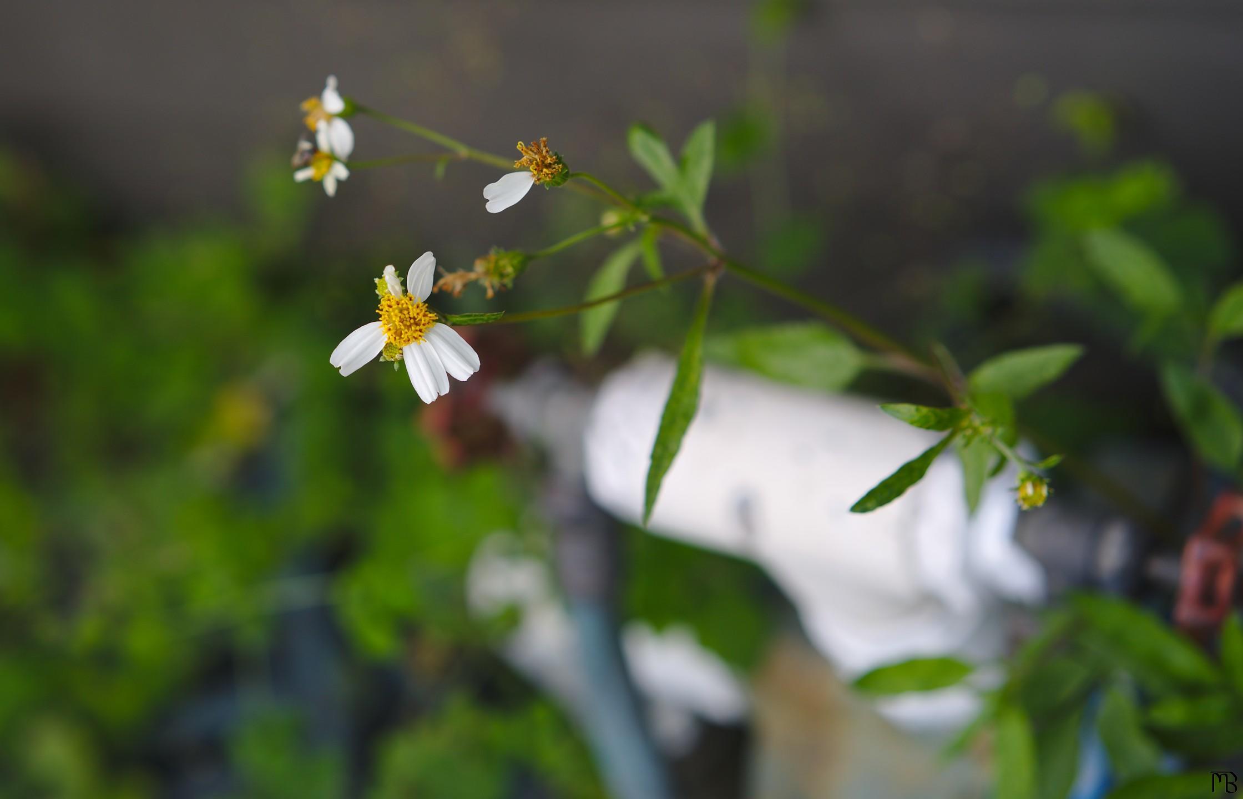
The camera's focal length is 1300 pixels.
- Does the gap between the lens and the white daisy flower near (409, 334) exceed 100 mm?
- yes
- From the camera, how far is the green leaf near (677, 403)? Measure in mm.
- It's 282 mm away.
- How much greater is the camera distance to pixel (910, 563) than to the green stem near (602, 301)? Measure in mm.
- Around 108 mm deeper.
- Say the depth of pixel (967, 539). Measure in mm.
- I'd estimate 365 mm.
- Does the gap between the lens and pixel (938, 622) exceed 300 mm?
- yes
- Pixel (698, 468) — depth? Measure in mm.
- The camera is 383 mm from pixel (698, 468).
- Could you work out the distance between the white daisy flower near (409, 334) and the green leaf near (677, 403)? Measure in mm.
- Around 61 mm, point to point.
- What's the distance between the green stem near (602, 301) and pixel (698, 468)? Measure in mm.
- Straight line: 131 mm.
